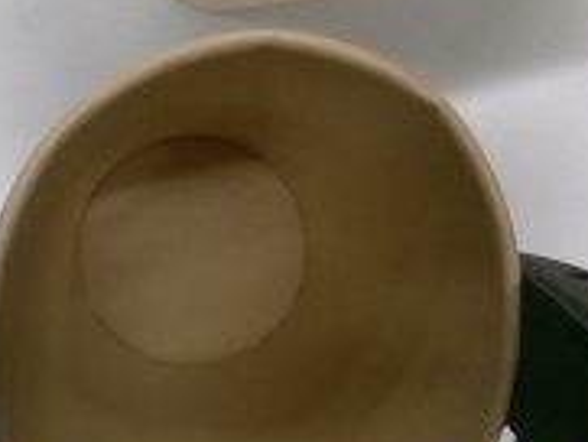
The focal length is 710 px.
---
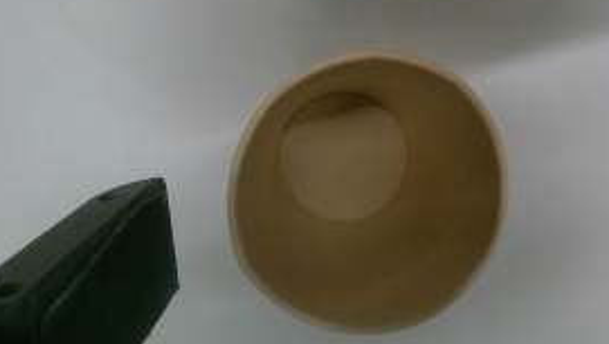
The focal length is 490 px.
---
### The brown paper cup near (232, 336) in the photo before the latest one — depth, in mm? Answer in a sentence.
I'd say 162 millimeters.

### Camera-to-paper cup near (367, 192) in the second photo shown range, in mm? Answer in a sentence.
The depth is 201 millimeters.

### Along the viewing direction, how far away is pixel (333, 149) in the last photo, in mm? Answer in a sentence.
The camera is 199 millimeters from pixel (333, 149) in the last photo.

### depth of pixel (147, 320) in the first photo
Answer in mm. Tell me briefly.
Maybe 159 millimeters.

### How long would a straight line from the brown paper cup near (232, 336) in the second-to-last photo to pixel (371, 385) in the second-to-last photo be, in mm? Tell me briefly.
Around 51 millimeters.

